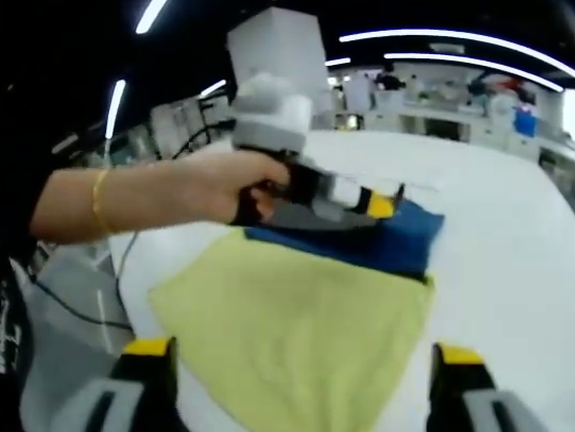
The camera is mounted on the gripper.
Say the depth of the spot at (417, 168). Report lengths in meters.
About 0.53 m.
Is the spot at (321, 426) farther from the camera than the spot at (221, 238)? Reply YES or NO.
NO.
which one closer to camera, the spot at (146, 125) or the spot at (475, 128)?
The spot at (475, 128).
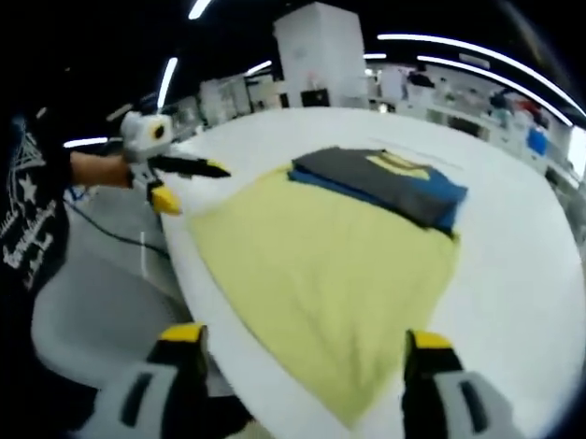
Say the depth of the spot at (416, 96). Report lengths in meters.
About 1.67 m.
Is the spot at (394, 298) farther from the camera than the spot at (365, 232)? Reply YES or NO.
NO.
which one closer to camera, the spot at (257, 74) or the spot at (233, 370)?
The spot at (233, 370).
